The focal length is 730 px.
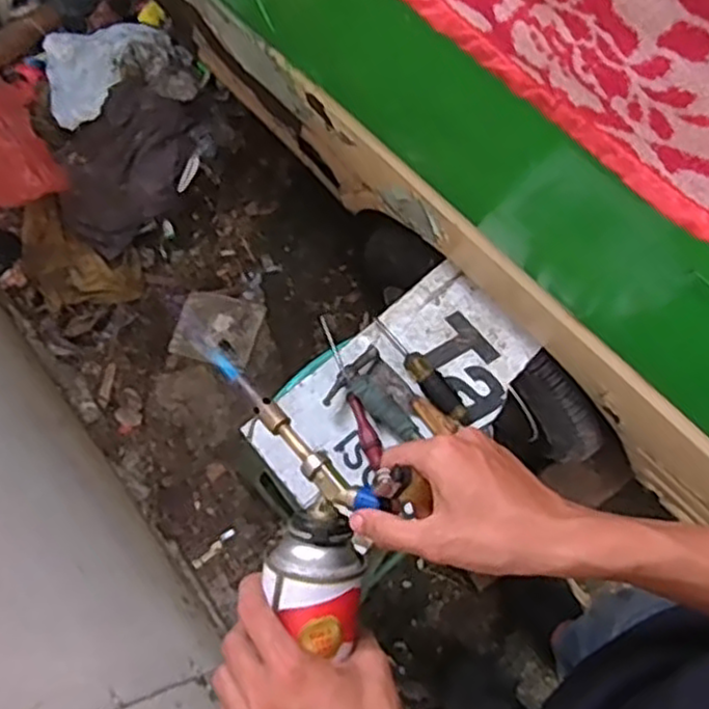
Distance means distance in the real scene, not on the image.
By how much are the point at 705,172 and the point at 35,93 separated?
139.6cm

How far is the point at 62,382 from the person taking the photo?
1471mm

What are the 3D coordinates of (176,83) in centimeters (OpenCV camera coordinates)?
(-36.6, -57.3, 153.0)

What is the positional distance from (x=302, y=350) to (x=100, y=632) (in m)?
0.74

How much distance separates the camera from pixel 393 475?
1.508 ft

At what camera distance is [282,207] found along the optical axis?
5.231ft

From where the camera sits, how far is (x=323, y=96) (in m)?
0.91

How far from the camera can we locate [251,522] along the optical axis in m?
1.43

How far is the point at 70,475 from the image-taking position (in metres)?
1.14

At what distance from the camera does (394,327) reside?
1.03 m

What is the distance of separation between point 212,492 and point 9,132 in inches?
29.80

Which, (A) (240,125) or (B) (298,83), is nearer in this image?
(B) (298,83)

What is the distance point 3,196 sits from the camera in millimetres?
1353

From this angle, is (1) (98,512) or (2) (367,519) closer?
(2) (367,519)

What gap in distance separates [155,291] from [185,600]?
622mm

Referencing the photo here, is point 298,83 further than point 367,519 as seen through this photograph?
Yes

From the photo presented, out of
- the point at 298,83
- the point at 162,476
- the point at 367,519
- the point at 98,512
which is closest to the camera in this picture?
the point at 367,519

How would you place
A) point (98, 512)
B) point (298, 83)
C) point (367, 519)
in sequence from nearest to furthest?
point (367, 519) < point (298, 83) < point (98, 512)

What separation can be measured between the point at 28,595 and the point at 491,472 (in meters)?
0.57

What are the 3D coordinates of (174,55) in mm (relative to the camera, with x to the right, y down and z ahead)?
(-376, -640, 1546)

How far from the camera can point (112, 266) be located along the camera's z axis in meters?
1.51

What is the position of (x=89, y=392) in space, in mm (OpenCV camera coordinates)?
(-497, 63, 1486)

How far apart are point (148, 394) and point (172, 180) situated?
42.3cm
